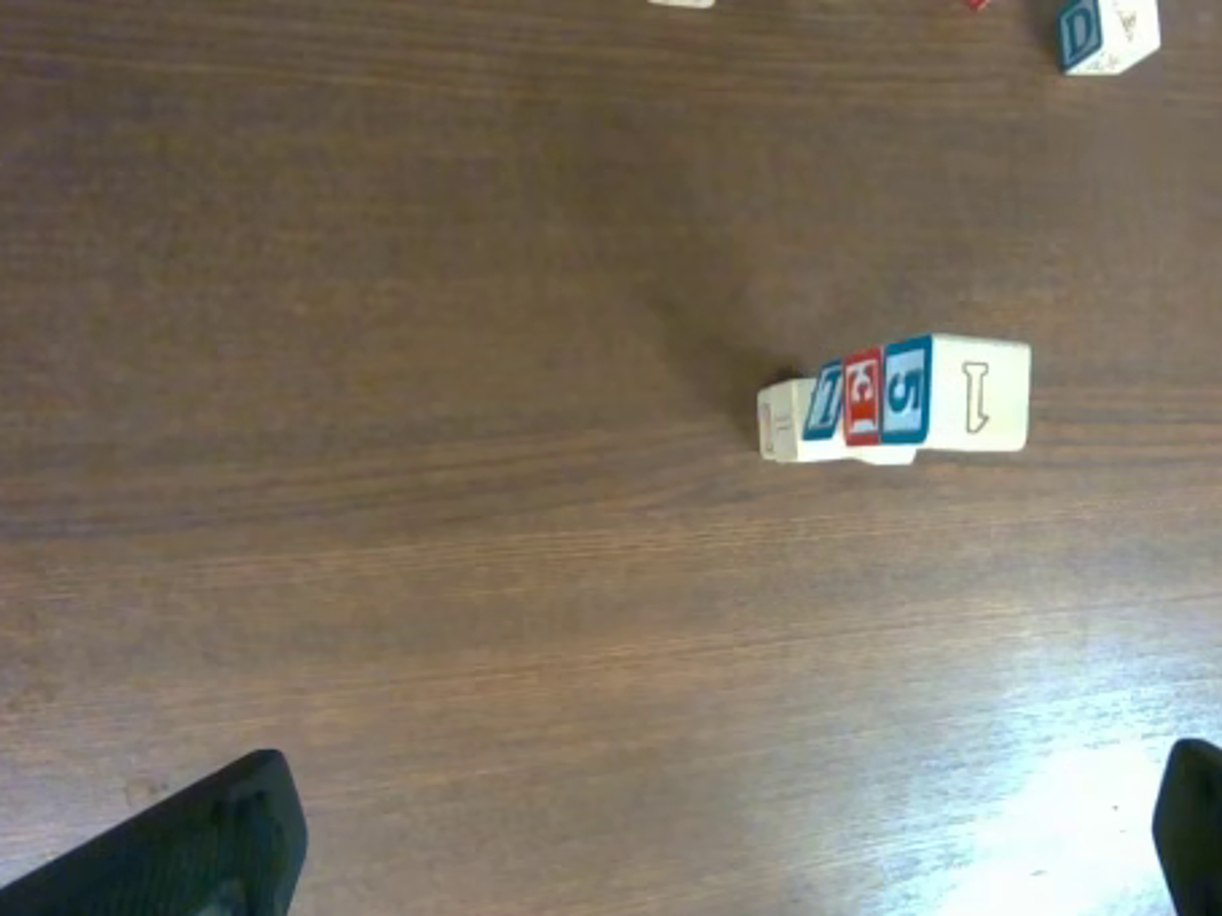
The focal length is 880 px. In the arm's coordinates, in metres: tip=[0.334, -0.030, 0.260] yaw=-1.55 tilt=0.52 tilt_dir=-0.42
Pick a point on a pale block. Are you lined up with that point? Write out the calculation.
Pale block: at (1105, 49)
Spot straight below the gripper: (573, 574)
Offset right in the picture ≈ 0.229 m
Offset up in the picture ≈ 0.233 m
Picture right, in the arm's axes = (cos(yaw), sin(yaw)) = (cos(-1.55), sin(-1.55)) = (0.021, -1.000)
Picture up, in the arm's axes = (-sin(yaw), cos(yaw)) = (1.000, 0.021)
Move = offset right * picture right + offset up * picture up = 0.229 * (0.021, -1.000) + 0.233 * (1.000, 0.021) = (0.238, -0.224) m
New position = tip + move = (0.334, -0.030) + (0.238, -0.224) = (0.572, -0.254) m
Length of the move = sqrt(0.238^2 + (-0.224)^2) = 0.327 m
Lined up (within 0.02 m)? 0.327 >= 0.02, so no
